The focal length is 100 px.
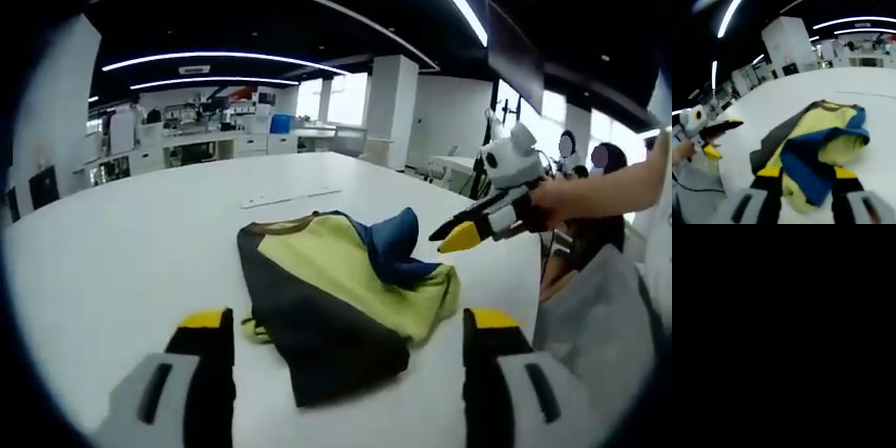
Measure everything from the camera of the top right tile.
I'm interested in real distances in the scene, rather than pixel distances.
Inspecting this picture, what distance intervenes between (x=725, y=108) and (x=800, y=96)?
16.301 feet

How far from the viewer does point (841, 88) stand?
43.0 centimetres

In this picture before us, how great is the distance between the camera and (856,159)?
0.459 feet

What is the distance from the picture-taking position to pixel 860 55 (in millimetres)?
1585

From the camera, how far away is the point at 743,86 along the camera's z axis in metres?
5.697

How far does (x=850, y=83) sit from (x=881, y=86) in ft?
0.569

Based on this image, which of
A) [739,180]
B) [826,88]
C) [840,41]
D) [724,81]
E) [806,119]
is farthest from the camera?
[724,81]

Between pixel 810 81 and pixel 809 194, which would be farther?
pixel 810 81

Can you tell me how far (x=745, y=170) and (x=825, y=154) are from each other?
0.760 feet

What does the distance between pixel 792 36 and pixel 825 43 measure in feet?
3.349

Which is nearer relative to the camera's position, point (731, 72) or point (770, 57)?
point (770, 57)

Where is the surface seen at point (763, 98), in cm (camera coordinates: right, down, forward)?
(-18.1, -12.1, 85.8)

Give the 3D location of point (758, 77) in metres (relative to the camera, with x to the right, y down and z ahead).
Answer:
(-1.671, -2.141, 5.988)

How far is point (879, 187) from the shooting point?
6.9cm

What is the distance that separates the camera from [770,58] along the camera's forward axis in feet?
10.011

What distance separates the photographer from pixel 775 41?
2521mm

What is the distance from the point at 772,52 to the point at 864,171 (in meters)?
3.449

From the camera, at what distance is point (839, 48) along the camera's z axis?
172.0 centimetres

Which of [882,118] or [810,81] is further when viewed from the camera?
[810,81]

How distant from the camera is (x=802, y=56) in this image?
8.501ft

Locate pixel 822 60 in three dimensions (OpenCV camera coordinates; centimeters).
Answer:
(87.7, -131.8, 213.1)

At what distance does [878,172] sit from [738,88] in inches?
251.24

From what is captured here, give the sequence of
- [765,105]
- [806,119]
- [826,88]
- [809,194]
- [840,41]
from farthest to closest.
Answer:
1. [840,41]
2. [765,105]
3. [826,88]
4. [806,119]
5. [809,194]
